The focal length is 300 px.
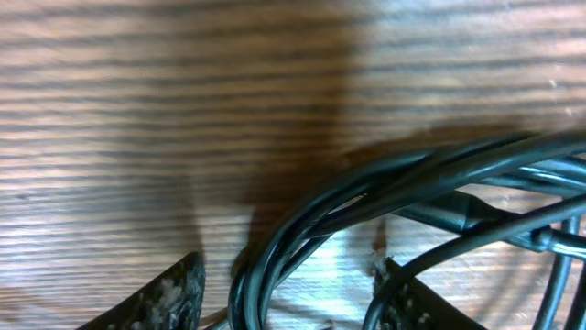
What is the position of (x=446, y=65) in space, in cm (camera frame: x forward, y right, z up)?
(7.1, 3.6, 2.4)

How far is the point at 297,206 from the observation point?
0.273ft

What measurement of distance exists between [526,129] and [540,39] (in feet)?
0.072

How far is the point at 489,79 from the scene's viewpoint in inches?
2.82

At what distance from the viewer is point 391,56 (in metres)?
0.070

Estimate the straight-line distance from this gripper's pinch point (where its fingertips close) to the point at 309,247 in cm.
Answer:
1.2

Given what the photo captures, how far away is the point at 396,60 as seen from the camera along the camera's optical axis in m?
0.071

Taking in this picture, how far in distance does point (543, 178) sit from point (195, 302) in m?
0.102

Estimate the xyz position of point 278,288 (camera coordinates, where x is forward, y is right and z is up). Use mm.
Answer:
(104, -5, -43)

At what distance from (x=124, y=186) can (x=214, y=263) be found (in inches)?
1.50

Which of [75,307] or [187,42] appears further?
[75,307]

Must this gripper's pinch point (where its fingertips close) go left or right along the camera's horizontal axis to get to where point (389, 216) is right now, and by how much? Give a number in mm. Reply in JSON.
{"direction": "right", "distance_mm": 29}

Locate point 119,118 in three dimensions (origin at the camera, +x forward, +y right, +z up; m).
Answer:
(0.080, -0.047, 0.013)

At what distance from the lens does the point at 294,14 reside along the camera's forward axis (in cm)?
6.7

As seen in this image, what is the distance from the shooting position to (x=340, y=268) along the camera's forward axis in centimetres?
9.9

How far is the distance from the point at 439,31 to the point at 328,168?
0.042m

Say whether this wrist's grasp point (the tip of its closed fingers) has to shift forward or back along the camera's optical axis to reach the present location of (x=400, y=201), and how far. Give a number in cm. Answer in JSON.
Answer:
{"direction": "back", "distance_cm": 1.8}

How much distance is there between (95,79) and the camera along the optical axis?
0.076 m

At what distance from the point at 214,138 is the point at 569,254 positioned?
4.24 inches

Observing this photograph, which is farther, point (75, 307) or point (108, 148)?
point (75, 307)

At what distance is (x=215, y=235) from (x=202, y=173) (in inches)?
0.87

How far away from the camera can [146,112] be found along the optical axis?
79 millimetres

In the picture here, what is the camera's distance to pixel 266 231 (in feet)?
0.308

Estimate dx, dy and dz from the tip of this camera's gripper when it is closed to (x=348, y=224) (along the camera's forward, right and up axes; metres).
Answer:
(-0.013, 0.016, 0.017)
